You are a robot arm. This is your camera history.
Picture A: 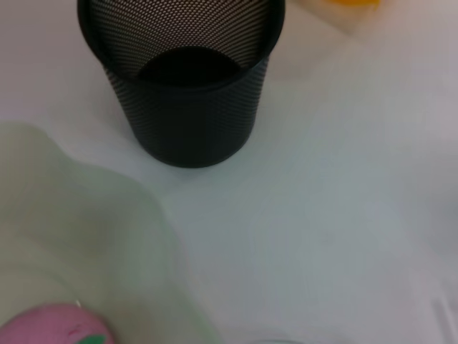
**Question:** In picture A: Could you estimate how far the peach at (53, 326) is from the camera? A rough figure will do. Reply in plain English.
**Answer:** Relative to the camera, the peach at (53, 326) sits at a depth of 0.19 m.

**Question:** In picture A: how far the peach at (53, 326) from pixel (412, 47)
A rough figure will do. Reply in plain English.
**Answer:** A string stretched from the peach at (53, 326) to pixel (412, 47) would measure 0.27 m.

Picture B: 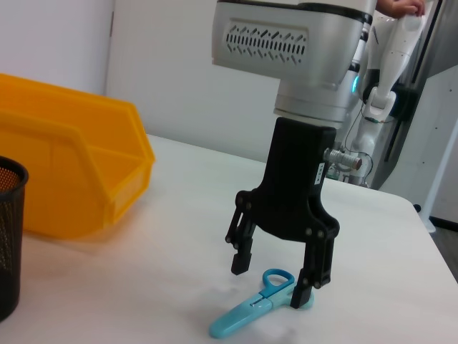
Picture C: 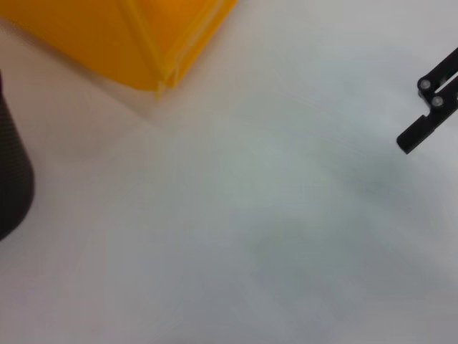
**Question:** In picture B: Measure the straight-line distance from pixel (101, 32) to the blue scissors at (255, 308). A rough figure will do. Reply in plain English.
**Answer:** Taking depth into account, pixel (101, 32) and the blue scissors at (255, 308) are 0.58 m apart.

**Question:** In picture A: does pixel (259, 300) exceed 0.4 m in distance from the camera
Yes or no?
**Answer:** No.

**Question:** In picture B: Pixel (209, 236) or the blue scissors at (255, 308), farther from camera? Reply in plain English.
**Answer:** Of pixel (209, 236) and the blue scissors at (255, 308), the camera is farther from pixel (209, 236).

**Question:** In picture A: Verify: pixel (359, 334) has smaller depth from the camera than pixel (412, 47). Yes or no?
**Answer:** Yes.

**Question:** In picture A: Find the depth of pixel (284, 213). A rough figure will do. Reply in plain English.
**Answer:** Pixel (284, 213) lies at roughly 0.26 m from the camera.

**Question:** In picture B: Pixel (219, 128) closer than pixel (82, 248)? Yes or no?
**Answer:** No.

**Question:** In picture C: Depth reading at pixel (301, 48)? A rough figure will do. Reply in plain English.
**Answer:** The depth of pixel (301, 48) is 0.35 m.

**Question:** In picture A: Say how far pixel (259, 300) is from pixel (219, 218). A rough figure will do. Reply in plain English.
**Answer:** Pixel (259, 300) and pixel (219, 218) sit about 0.05 m from each other.

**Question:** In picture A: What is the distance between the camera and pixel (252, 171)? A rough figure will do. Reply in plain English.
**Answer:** Pixel (252, 171) appears at a camera distance of 0.26 m.

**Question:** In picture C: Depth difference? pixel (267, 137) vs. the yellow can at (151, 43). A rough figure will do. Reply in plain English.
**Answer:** From the viewpoint, pixel (267, 137) is farther than the yellow can at (151, 43) by approximately 0.09 m.

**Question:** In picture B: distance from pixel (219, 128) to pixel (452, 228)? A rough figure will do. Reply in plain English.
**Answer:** The real-world distance between pixel (219, 128) and pixel (452, 228) is approximately 2.44 m.

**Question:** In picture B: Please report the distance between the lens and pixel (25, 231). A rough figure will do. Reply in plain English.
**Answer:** Seen from the camera, pixel (25, 231) lies at a depth of 0.43 m.

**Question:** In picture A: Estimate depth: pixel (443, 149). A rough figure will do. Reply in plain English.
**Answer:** The depth of pixel (443, 149) is 0.27 m.

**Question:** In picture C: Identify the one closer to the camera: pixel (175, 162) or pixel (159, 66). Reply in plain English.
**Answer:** In the depth comparison of pixel (175, 162) and pixel (159, 66), the closer one is pixel (159, 66).

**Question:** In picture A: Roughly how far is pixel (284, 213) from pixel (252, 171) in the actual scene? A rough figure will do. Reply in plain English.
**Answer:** Measured point to point, pixel (284, 213) and pixel (252, 171) are 0.03 m apart.

